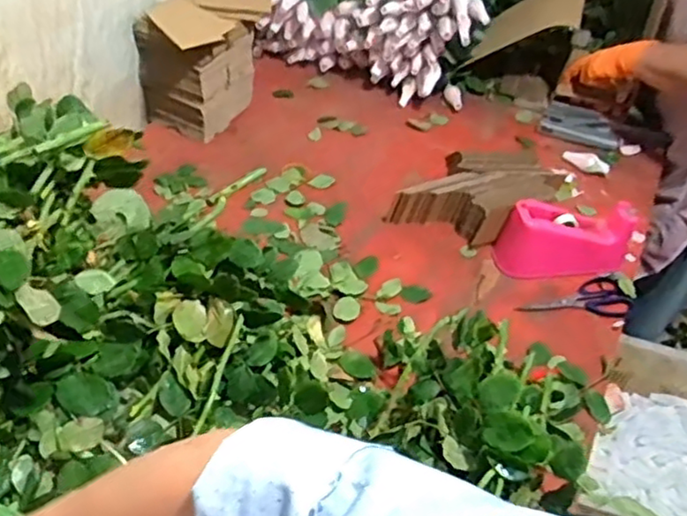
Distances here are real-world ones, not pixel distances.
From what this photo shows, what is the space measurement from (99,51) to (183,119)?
0.649 feet

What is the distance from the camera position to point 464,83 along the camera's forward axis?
152.0cm

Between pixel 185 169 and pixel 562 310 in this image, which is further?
pixel 185 169

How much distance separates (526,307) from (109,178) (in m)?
0.635

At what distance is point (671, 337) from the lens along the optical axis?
228.8cm

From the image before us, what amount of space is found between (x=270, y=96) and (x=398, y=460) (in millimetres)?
1177

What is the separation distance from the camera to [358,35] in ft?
4.640

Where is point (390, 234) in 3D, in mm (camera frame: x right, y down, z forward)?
(79, -38, 1156)

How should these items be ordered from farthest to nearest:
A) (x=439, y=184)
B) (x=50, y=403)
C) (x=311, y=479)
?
1. (x=439, y=184)
2. (x=50, y=403)
3. (x=311, y=479)

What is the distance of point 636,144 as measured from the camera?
1427 millimetres

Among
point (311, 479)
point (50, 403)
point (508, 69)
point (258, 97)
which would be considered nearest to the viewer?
point (311, 479)

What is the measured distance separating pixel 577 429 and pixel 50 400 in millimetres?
655

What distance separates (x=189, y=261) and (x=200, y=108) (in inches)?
20.53

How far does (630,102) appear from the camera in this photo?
1.452 meters

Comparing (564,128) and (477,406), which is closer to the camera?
(477,406)

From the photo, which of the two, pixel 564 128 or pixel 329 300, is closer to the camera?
pixel 329 300

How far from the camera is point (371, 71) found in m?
1.454

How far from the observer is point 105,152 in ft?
2.516

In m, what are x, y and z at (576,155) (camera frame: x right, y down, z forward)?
(0.457, -0.200, 1.374)

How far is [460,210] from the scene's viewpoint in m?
1.139

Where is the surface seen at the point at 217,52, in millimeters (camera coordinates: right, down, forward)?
(-222, -359, 1200)

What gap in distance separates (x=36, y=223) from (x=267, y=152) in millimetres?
640

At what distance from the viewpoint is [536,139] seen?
1433 millimetres
